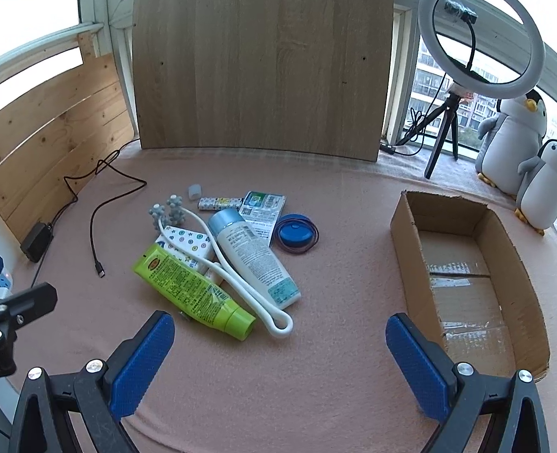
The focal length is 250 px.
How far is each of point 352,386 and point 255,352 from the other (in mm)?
101

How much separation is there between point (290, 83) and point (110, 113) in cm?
46.7

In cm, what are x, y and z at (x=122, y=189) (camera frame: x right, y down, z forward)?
(-31.0, -7.8, 42.7)

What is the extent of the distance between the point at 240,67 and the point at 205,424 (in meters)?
0.552

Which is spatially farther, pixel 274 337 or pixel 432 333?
pixel 274 337

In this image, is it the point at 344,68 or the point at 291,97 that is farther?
the point at 291,97

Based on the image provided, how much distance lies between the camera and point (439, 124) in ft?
1.458

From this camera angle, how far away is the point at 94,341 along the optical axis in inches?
8.48

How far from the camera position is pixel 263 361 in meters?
0.216

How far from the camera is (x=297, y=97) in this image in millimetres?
437

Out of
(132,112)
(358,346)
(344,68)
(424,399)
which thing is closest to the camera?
(424,399)

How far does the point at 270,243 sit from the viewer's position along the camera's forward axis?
12.62 inches

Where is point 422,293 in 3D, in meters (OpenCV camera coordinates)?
(0.144, 0.065, 0.214)

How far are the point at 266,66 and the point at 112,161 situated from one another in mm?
436

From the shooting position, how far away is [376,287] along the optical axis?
0.273m

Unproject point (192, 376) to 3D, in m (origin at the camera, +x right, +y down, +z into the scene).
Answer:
(-0.085, 0.145, 0.202)

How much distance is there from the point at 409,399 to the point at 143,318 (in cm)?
29.9

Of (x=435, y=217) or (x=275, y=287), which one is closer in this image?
(x=275, y=287)

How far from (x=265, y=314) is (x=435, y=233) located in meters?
0.277

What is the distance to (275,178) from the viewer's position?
43.0cm

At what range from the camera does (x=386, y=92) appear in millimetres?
395

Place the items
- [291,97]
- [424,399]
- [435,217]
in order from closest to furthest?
1. [424,399]
2. [435,217]
3. [291,97]

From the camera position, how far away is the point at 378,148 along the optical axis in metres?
0.461
